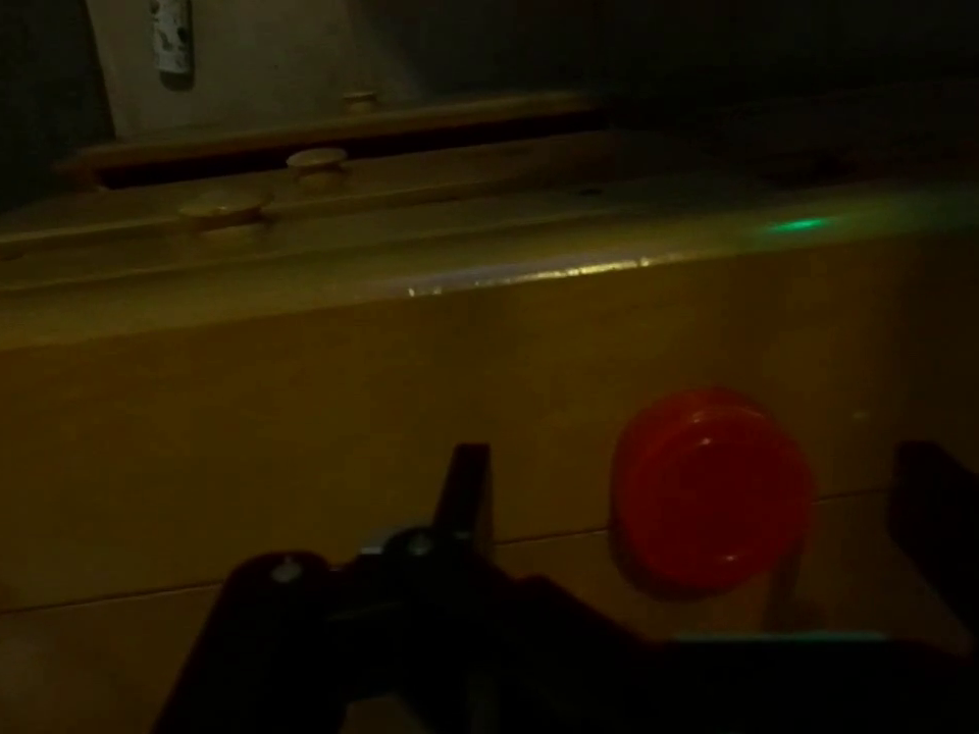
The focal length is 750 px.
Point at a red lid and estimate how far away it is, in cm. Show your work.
Position in the image: (710, 467)
Edges: (663, 400), (751, 576)
Apparent size = √((751 - 663)² + (576 - 400)²) = 197 px
Actual size ≈ 5.7 cm
Distance = focal length · actual size / apparent size = 750 · 5.7 / 197 = 21.7 cm
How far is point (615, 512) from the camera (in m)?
0.218
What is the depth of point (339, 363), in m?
0.197
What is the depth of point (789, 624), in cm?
24.7
